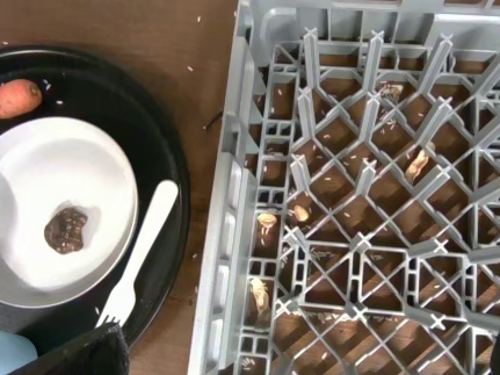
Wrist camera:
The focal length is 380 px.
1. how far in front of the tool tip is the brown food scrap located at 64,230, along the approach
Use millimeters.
241mm
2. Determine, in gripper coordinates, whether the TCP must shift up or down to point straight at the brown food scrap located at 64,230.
down
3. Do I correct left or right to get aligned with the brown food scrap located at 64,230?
left
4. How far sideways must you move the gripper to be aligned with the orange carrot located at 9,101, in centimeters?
left: 30.0cm
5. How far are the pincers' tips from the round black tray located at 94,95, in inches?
16.1in
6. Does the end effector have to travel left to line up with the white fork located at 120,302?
yes
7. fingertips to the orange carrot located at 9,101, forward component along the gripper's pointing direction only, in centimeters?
31.3cm
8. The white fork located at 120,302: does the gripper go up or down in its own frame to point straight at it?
down
